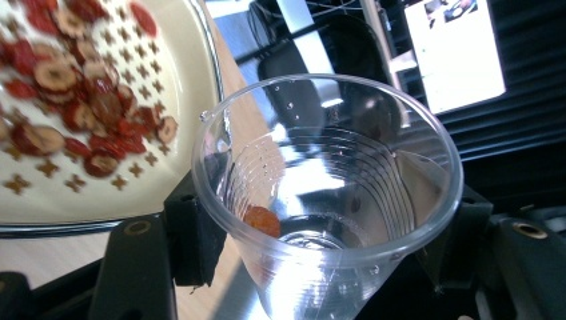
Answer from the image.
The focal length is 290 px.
Does this frame include the cream strainer bowl? Answer yes or no.
Answer: Yes.
